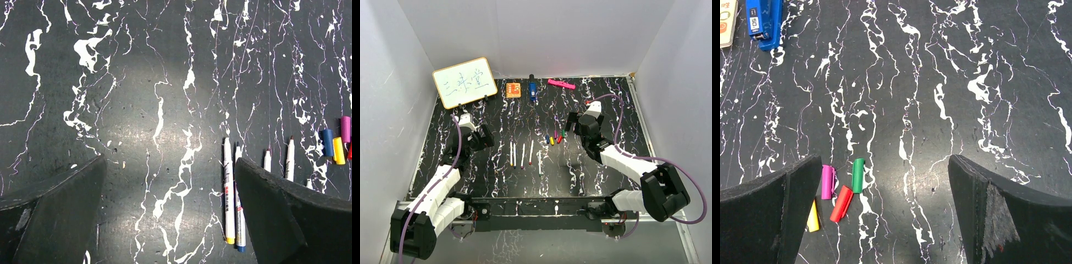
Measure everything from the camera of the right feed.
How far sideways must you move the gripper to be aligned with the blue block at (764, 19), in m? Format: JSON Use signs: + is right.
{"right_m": -0.192}
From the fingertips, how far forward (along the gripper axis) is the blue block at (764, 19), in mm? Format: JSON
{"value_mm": 269}
